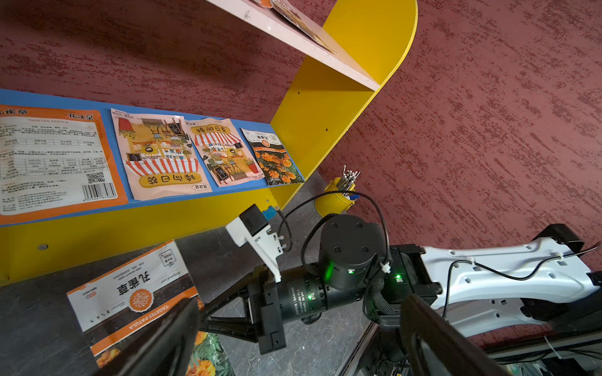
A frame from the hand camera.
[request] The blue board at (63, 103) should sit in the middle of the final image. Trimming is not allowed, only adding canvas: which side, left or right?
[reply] left
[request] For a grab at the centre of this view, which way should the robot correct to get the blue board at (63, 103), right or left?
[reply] left
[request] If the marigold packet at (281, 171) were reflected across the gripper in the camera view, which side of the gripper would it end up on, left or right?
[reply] right
